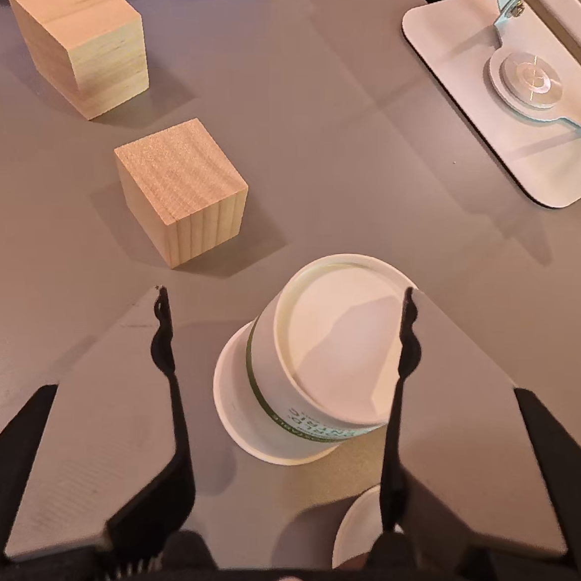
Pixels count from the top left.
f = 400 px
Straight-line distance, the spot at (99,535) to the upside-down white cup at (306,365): 86 mm.
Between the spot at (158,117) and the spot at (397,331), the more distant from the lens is the spot at (158,117).
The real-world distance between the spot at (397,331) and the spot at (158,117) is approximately 234 mm.
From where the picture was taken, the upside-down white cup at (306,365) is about 135 mm away.
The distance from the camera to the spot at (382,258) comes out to 288 mm.
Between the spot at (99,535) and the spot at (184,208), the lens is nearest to the spot at (99,535).
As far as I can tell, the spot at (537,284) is 312 mm from the camera.
